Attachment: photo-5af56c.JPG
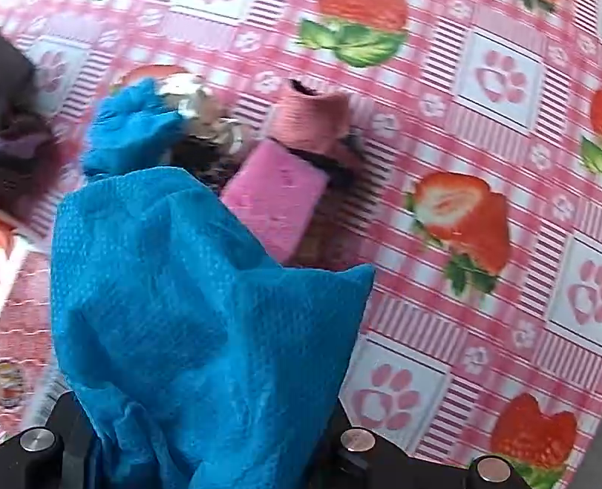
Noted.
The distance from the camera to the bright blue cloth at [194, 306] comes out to 0.08 metres.
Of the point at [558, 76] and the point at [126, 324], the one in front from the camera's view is the point at [126, 324].
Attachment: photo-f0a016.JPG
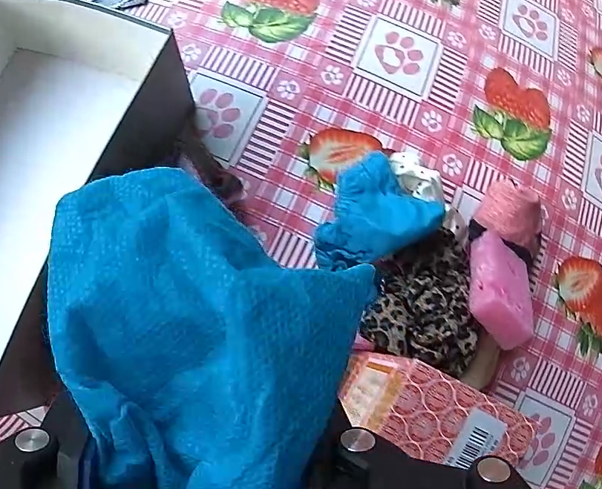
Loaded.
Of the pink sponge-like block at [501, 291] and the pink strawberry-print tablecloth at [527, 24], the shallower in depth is the pink sponge-like block.
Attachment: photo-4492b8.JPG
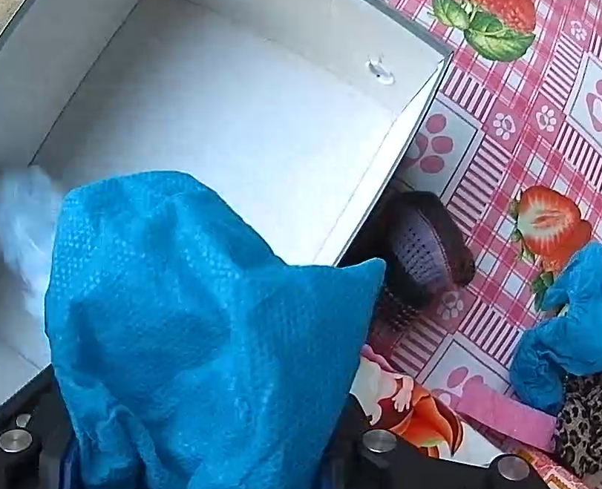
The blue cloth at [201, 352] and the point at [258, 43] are 0.25 metres apart.
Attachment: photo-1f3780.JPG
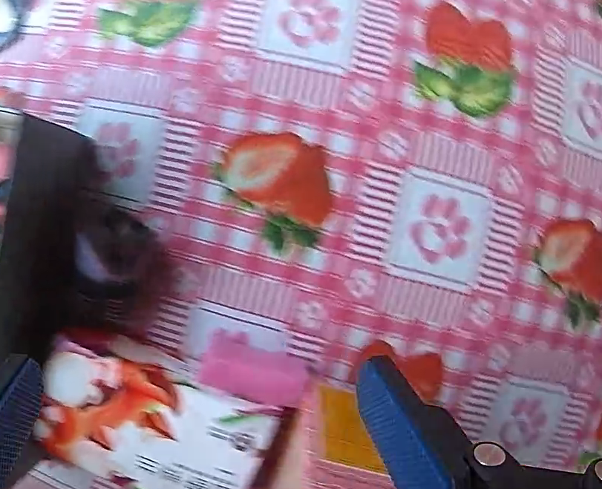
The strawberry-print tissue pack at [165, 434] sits 0.25 metres from the camera.
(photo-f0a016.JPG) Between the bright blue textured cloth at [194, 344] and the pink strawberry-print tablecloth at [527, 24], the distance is 0.48 metres.
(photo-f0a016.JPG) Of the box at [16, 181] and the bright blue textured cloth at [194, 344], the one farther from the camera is the box.
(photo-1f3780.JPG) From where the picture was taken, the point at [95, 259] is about 0.25 metres away.
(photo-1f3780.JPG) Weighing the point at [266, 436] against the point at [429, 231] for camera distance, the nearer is the point at [266, 436].
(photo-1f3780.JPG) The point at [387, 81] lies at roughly 0.30 metres from the camera.
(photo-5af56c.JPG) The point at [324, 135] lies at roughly 0.27 metres from the camera.
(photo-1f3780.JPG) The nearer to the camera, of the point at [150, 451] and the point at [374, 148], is the point at [150, 451].
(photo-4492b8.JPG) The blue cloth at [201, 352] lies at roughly 0.08 metres from the camera.
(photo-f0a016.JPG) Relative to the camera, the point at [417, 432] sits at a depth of 0.18 metres.
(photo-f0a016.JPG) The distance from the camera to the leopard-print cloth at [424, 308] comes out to 0.27 metres.
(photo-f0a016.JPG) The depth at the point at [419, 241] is 0.30 metres.
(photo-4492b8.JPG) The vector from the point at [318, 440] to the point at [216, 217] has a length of 0.05 metres.
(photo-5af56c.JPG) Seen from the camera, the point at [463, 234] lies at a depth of 0.30 metres.
